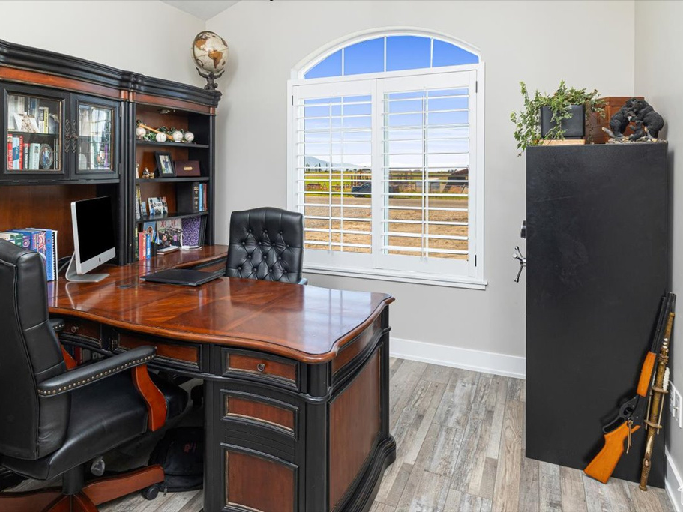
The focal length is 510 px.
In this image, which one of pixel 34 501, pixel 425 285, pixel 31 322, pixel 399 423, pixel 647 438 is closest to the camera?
pixel 31 322

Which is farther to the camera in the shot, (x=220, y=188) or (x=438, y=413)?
(x=220, y=188)

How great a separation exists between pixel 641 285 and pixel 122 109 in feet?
10.6

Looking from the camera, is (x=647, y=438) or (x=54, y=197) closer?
(x=647, y=438)

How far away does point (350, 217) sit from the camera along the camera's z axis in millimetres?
4180

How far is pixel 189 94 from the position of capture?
392 centimetres

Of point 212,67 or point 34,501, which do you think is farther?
point 212,67

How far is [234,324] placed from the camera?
6.58ft

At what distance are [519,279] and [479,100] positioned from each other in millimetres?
1336

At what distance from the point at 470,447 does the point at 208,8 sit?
4045mm

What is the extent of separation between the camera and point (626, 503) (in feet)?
7.45

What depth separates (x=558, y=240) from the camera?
2.50 meters

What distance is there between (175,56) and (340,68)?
56.0 inches

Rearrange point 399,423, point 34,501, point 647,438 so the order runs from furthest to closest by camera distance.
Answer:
point 399,423 → point 647,438 → point 34,501

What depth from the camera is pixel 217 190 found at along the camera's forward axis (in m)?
4.71

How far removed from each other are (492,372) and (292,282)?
1.69 m

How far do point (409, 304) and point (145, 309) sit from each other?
237cm

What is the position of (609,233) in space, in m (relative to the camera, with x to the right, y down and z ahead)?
(1.26, -0.11, 2.42)

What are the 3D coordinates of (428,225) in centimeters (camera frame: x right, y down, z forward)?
(67, -24, 392)

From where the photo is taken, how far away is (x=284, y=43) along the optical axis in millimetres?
4320

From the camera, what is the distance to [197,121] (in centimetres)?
433

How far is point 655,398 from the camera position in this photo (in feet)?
7.67

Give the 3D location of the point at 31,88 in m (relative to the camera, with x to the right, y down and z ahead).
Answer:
(-1.69, -0.91, 2.72)
